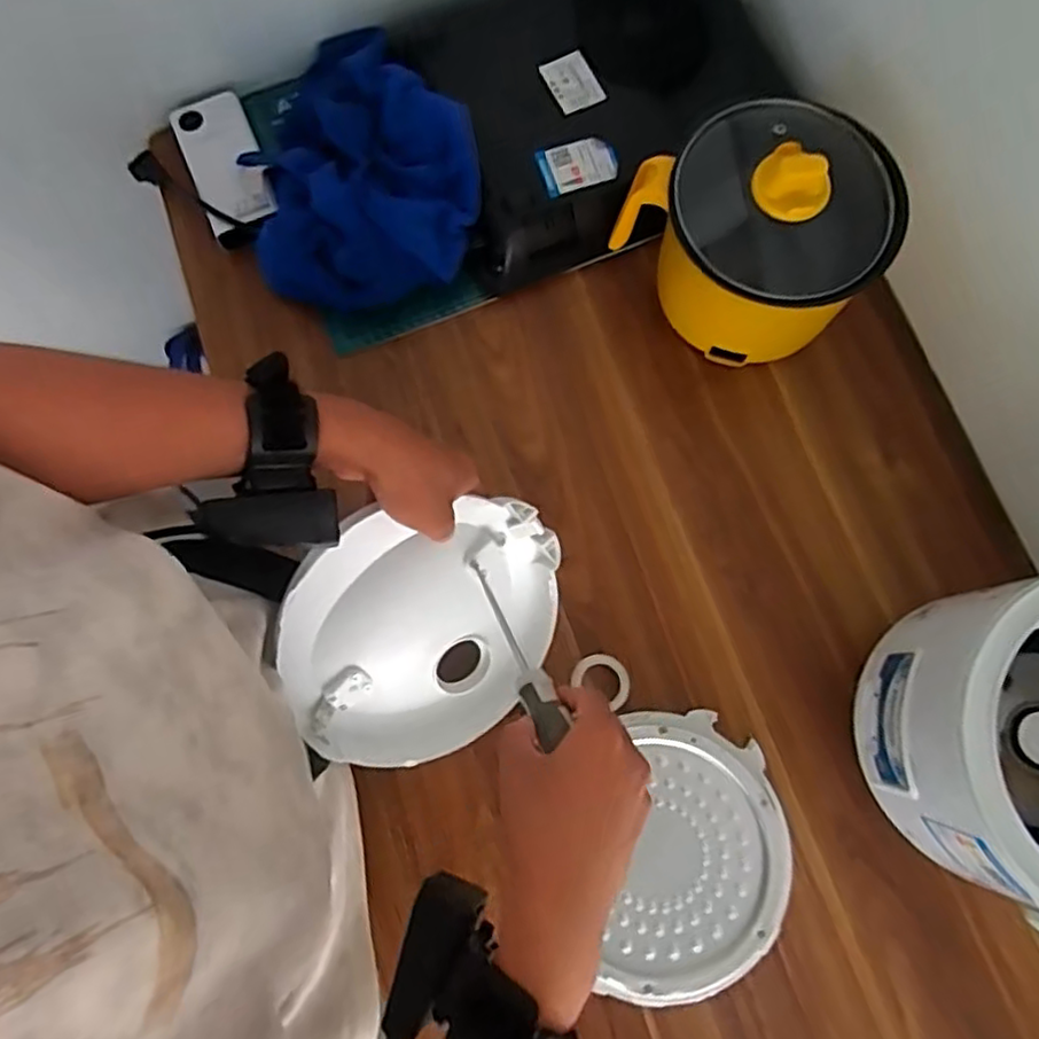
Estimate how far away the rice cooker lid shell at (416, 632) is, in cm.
53.6
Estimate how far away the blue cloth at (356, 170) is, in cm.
66.7
